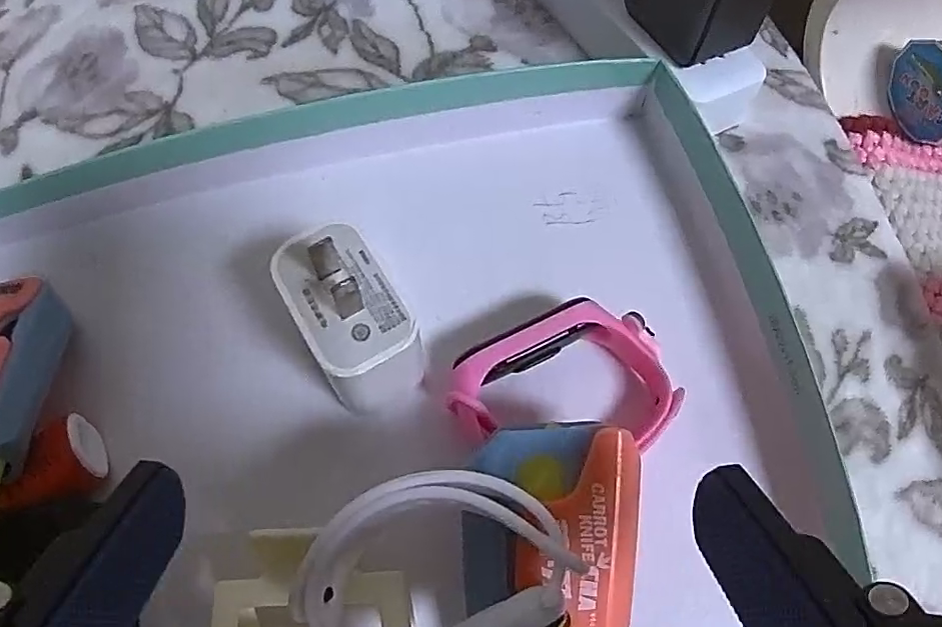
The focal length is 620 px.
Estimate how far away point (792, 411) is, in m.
0.165
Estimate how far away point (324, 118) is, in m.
0.204
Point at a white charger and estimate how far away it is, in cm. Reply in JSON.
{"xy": [348, 338], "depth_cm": 14.9}
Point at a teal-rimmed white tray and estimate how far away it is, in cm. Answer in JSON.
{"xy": [724, 203], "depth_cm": 18.9}
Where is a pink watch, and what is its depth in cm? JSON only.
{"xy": [574, 373], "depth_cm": 18.8}
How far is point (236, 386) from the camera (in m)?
0.187
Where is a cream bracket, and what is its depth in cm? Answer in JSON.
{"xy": [273, 623], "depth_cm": 13.8}
